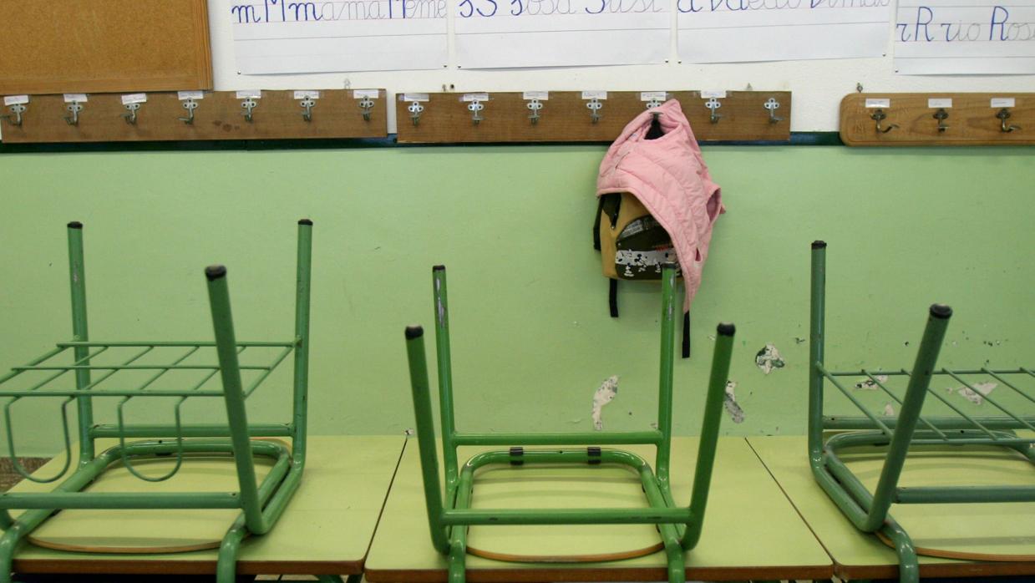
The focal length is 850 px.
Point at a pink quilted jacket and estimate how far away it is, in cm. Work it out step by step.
Position in the image: (667, 185)
Opposite edges: (637, 116), (700, 286)
Apparent span = sqrt((700 - 637)**2 + (286 - 116)**2) = 181 px
True span ~ 39.0 cm
Distance from the camera = focal length * true span / apparent span = 850 * 39.0 / 181 = 183.1 cm
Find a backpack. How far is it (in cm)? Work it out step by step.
Position in the image: (632, 240)
Opposite edges: (626, 128), (684, 357)
Apparent span = sqrt((684 - 626)**2 + (357 - 128)**2) = 236 px
True span ~ 52.4 cm
Distance from the camera = focal length * true span / apparent span = 850 * 52.4 / 236 = 188.7 cm
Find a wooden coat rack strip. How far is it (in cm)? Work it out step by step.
Position in the image: (579, 119)
Opposite edges: (398, 119), (789, 113)
Apparent span = sqrt((789 - 398)**2 + (119 - 113)**2) = 391 px
True span ~ 88.8 cm
Distance from the camera = focal length * true span / apparent span = 850 * 88.8 / 391 = 193.0 cm
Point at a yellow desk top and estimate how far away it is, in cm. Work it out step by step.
Position in the image: (291, 542)
Opposite edges: (17, 551), (384, 495)
Apparent span = sqrt((384 - 17)**2 + (551 - 495)**2) = 371 px
True span ~ 67.9 cm
Distance from the camera = focal length * true span / apparent span = 850 * 67.9 / 371 = 155.6 cm
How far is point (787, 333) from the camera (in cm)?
205.4
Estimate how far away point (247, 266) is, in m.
2.031
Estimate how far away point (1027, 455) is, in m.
1.716
